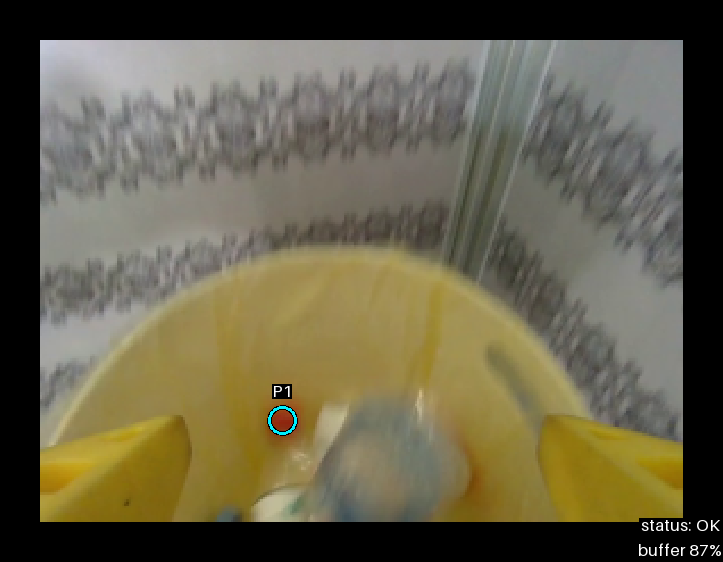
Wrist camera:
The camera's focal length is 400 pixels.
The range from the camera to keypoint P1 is 15.2 in.
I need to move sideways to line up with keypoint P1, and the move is 3.0 in left.
